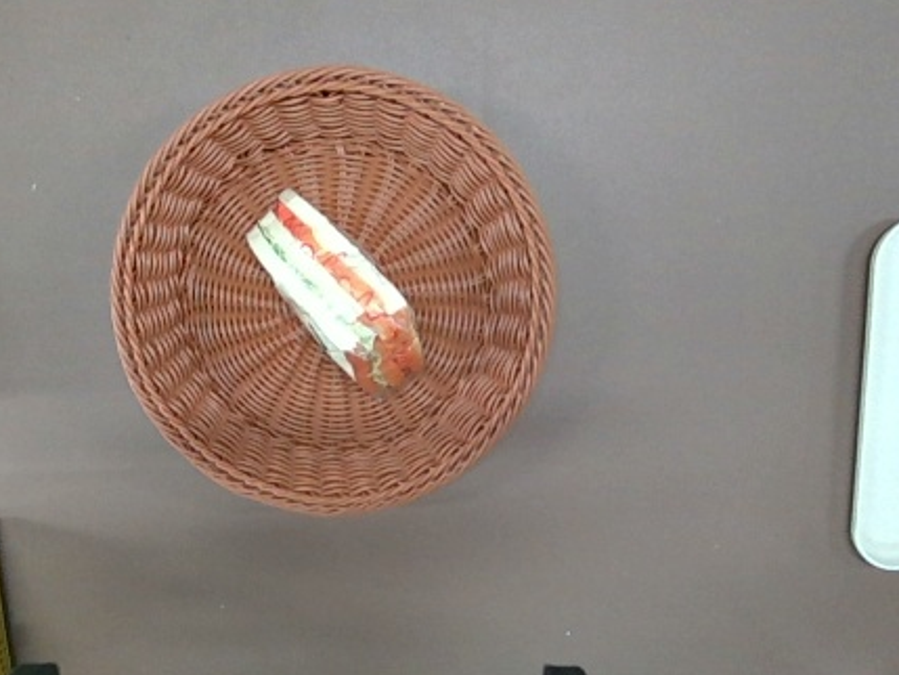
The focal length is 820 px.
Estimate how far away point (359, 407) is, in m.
0.594
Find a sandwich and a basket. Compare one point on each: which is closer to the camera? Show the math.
Sandwich: pixel (338, 290), depth ≈ 47.9 cm
Basket: pixel (177, 388), depth ≈ 56.9 cm
Depths: 47.9 < 56.9
Answer: sandwich
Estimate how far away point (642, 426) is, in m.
0.606
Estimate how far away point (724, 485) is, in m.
0.615
